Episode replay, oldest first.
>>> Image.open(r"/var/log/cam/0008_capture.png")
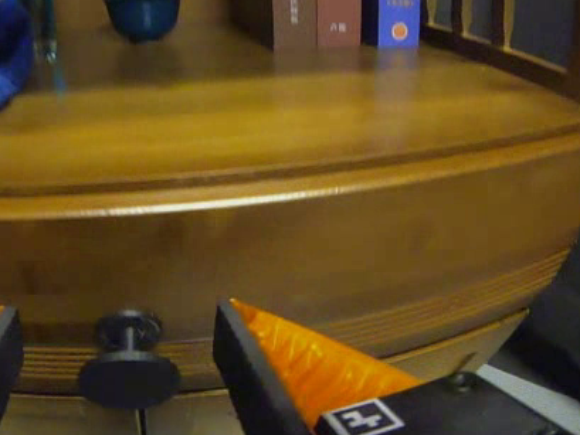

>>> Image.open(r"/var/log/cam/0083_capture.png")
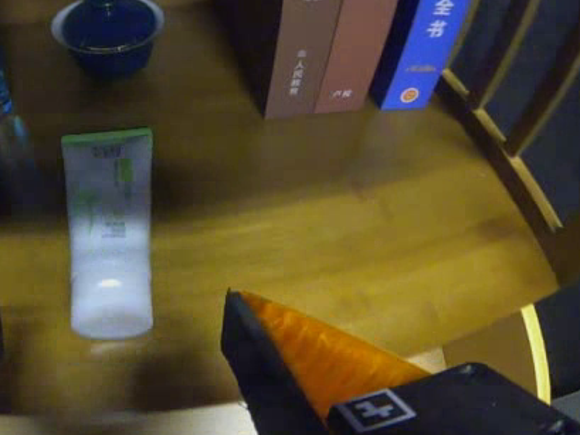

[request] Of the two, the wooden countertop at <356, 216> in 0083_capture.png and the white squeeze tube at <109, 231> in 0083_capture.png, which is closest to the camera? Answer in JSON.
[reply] {"result": "white squeeze tube"}
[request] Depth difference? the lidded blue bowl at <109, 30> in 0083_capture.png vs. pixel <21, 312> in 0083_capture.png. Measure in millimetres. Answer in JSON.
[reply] {"result_mm": 49}
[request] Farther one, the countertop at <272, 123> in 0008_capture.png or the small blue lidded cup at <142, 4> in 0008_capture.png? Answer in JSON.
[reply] {"result": "small blue lidded cup"}
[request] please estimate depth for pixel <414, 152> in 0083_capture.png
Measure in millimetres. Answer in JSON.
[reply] {"result_mm": 305}
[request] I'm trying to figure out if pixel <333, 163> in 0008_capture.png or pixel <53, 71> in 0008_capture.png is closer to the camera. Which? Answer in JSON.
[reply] {"result": "pixel <333, 163> in 0008_capture.png"}
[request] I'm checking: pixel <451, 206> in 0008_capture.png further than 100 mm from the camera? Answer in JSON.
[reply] {"result": true}
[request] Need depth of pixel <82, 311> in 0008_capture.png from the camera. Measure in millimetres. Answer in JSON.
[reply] {"result_mm": 159}
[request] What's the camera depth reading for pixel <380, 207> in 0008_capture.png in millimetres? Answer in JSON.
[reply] {"result_mm": 172}
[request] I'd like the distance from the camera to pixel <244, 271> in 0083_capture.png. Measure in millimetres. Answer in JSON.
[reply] {"result_mm": 238}
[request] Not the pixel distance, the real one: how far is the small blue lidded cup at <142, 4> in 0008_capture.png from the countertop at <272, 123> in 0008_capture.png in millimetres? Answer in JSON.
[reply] {"result_mm": 199}
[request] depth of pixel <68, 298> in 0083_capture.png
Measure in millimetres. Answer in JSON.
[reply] {"result_mm": 209}
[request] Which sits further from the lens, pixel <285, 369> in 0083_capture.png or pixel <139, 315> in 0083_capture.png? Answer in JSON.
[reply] {"result": "pixel <139, 315> in 0083_capture.png"}
